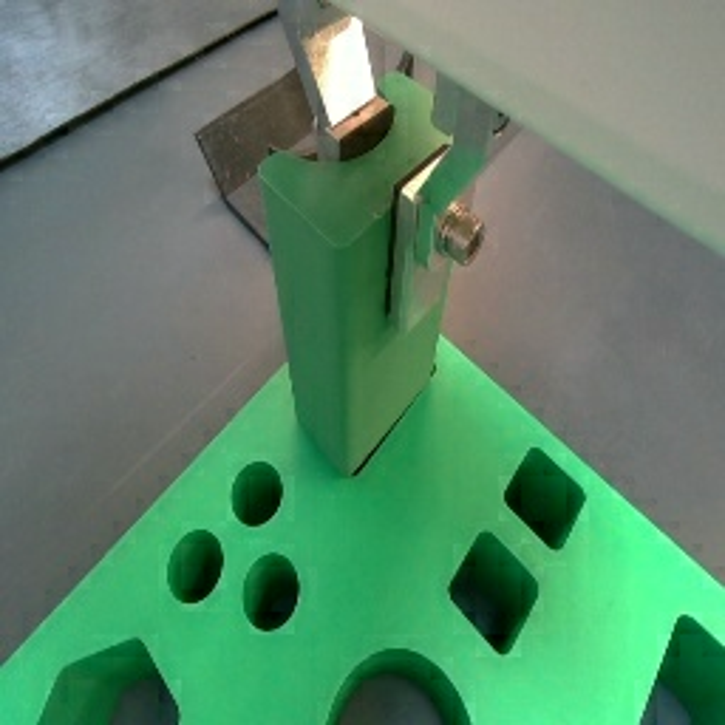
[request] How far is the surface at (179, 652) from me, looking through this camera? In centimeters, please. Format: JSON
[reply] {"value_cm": 16.2}
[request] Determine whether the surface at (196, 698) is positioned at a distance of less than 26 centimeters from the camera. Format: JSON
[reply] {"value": true}
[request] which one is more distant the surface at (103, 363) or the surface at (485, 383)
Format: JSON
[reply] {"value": "surface at (103, 363)"}
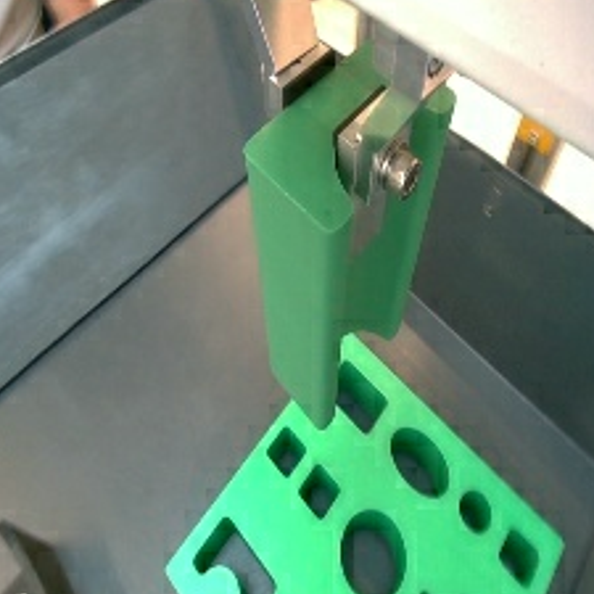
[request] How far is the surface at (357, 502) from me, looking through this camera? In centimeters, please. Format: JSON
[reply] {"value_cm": 34.7}
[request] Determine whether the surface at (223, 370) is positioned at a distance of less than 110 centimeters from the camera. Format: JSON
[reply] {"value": true}
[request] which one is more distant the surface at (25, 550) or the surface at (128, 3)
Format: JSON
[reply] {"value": "surface at (128, 3)"}
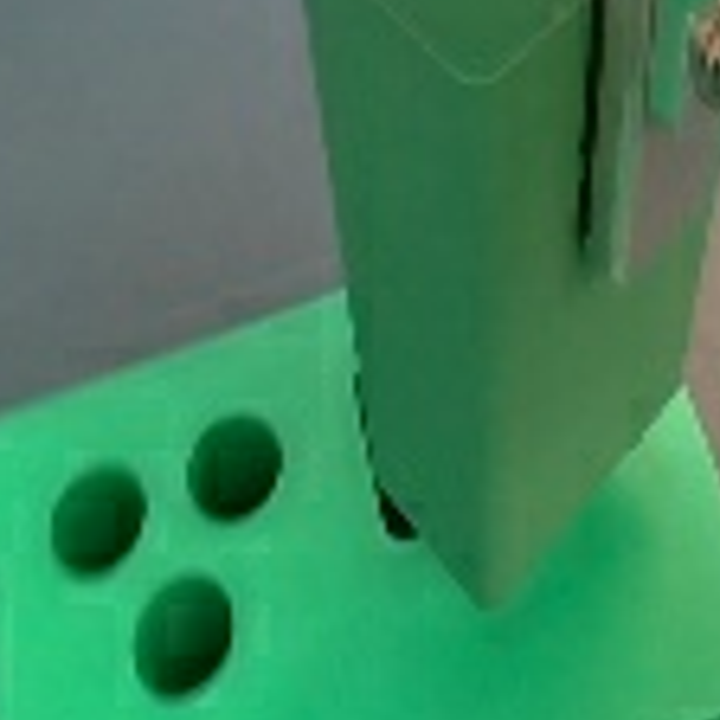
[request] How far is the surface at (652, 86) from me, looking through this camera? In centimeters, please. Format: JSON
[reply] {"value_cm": 12.1}
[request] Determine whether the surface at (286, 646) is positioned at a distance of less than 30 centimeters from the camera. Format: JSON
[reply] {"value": true}
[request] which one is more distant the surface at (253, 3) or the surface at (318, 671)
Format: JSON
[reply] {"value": "surface at (253, 3)"}
